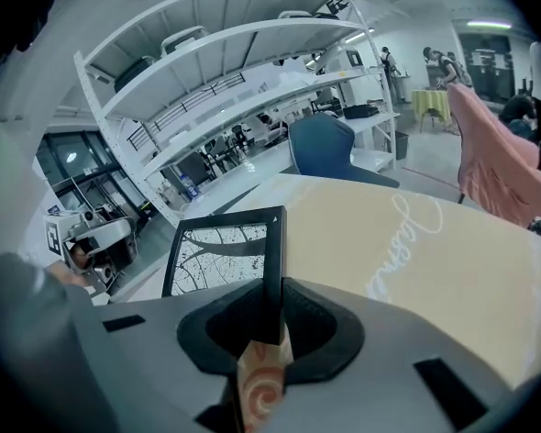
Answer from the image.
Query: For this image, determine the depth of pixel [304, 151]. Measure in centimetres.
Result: Roughly 70.3 centimetres from the viewpoint.
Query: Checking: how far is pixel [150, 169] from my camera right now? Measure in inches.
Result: I'd say 22.1 inches.
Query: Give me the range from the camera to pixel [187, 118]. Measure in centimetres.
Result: Roughly 454.6 centimetres.
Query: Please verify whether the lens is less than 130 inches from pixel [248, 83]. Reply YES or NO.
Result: NO
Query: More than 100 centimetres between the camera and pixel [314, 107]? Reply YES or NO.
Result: YES
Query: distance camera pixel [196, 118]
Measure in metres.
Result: Around 4.768 metres.
